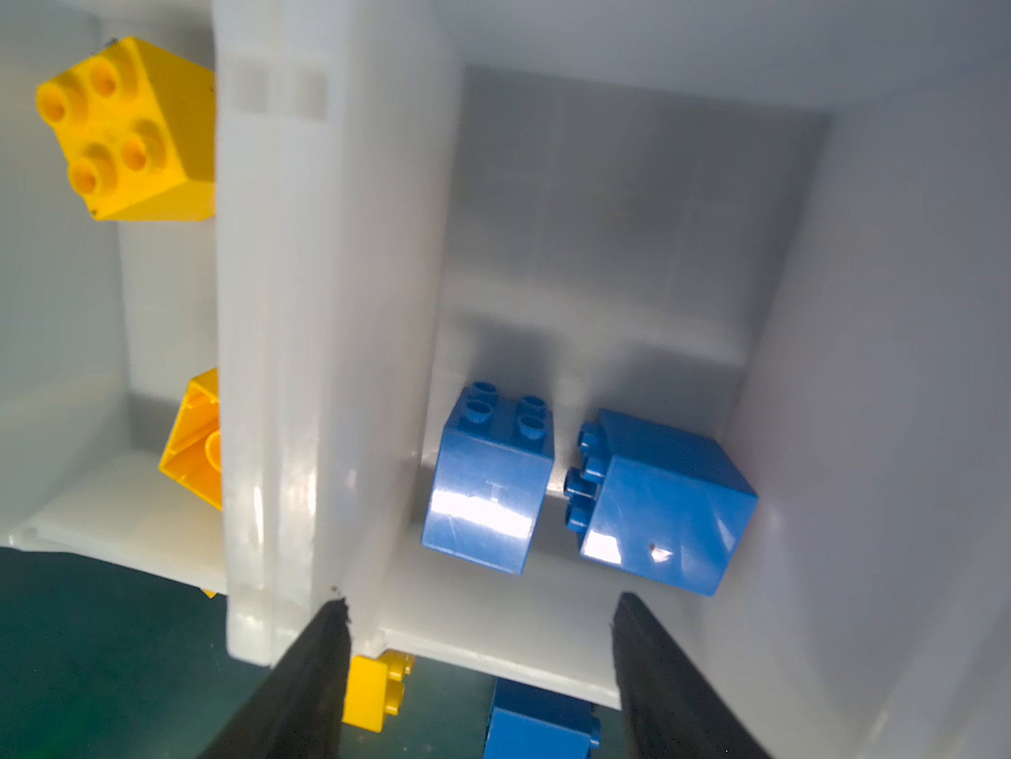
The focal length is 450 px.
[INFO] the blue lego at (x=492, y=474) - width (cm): 3
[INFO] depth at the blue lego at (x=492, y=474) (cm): 12
